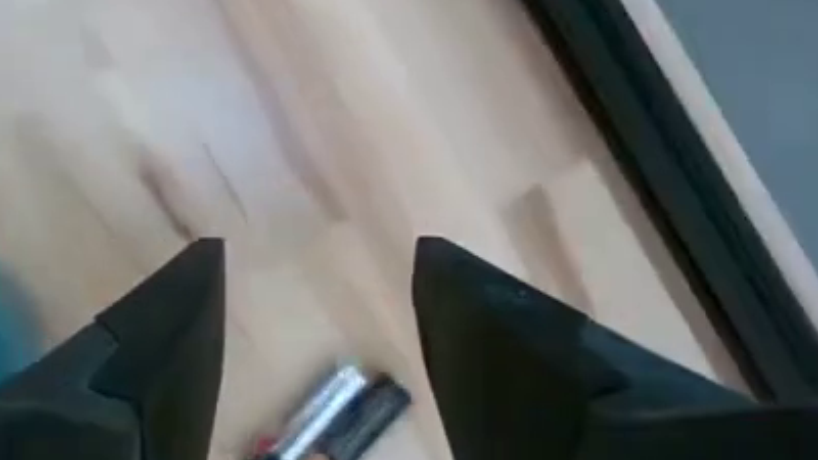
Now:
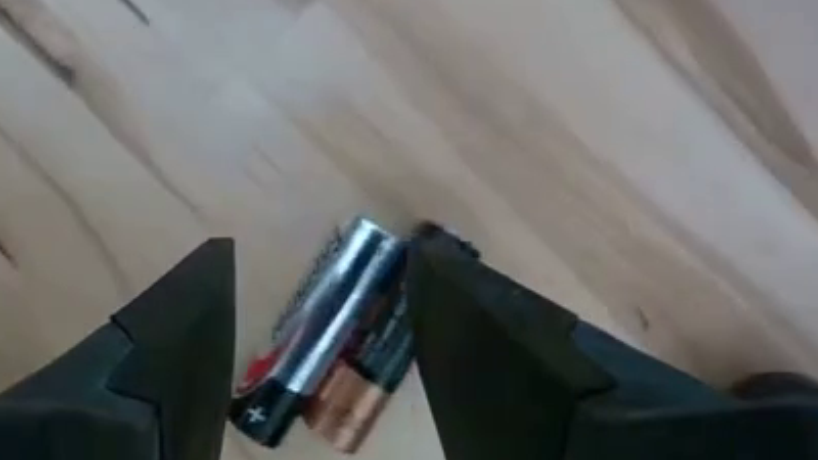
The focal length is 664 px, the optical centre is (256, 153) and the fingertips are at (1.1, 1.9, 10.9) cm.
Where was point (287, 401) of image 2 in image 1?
out of view
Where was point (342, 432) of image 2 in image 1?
out of view
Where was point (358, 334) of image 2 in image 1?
[330, 436]
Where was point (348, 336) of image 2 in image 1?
[324, 436]
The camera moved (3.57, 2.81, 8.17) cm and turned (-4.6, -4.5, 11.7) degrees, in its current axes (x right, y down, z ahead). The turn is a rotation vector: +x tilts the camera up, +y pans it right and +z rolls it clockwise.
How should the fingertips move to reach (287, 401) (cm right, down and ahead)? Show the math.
In image 1: out of view, so can't triangulate
Estimated depth: about 13.0 cm
Right of the camera = (x - centre x) * depth / focal length = (287 - 256) * 13.0 / 664 = 0.6 cm
Down from the camera = (y - centre y) * depth / focal length = (401 - 153) * 13.0 / 664 = 4.9 cm
From the fingertips = (right, down, depth) - fingertips = (0.6, 4.9, 13.0) - (1.1, 1.9, 10.9) = (-0.5, 3.0, 2.1) cm
If I closed now, would that point be between the fingertips? no
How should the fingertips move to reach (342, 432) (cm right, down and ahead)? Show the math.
In image 1: out of view, so can't triangulate
Estimated depth: about 13.0 cm
Right of the camera = (x - centre x) * depth / focal length = (342 - 256) * 13.0 / 664 = 1.7 cm
Down from the camera = (y - centre y) * depth / focal length = (432 - 153) * 13.0 / 664 = 5.5 cm
From the fingertips = (right, down, depth) - fingertips = (1.7, 5.5, 13.0) - (1.1, 1.9, 10.9) = (0.6, 3.6, 2.1) cm
If I closed now, would that point be between the fingertips? no
